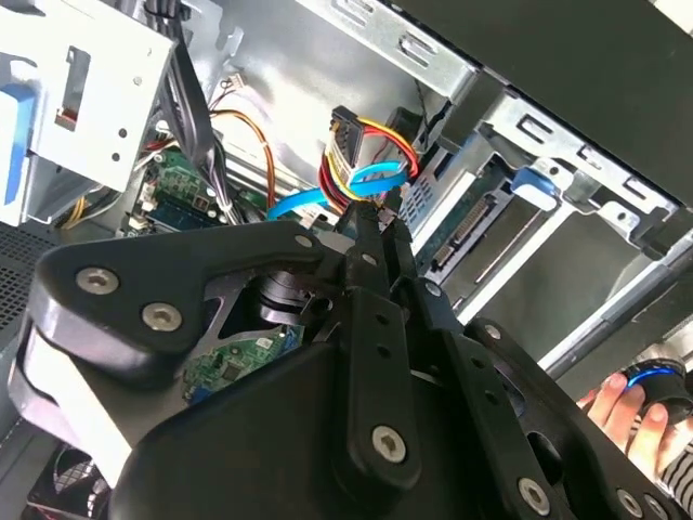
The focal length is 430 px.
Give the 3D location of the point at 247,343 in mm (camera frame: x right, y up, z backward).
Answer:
(-90, -80, -400)

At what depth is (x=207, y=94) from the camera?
0.783 feet

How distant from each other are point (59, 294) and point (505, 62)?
12.6cm

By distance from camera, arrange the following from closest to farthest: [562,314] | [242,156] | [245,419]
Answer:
[245,419] < [562,314] < [242,156]

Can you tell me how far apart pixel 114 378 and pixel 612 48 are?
0.149 meters

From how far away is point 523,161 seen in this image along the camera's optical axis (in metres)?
0.159

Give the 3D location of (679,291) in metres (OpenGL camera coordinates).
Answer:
(0.130, -0.013, -0.165)

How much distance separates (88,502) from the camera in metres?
0.315

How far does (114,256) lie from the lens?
0.075 meters

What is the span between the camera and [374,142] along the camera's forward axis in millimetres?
304

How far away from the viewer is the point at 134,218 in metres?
0.312

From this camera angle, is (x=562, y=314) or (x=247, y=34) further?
(x=247, y=34)

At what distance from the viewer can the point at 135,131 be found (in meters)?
0.150

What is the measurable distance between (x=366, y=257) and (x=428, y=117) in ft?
0.565

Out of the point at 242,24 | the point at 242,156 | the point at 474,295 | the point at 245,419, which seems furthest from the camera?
the point at 242,156

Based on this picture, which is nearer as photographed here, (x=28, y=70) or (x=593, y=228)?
(x=28, y=70)

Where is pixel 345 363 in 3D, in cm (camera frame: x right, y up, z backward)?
(0.0, -1.9, -7.7)

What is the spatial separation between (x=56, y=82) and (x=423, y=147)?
0.558ft

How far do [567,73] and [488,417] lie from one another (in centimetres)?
10.5

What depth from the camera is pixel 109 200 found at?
0.319 meters

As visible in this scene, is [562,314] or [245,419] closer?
[245,419]

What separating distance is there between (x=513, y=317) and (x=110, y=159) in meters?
0.230

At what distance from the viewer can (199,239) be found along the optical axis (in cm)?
9.1
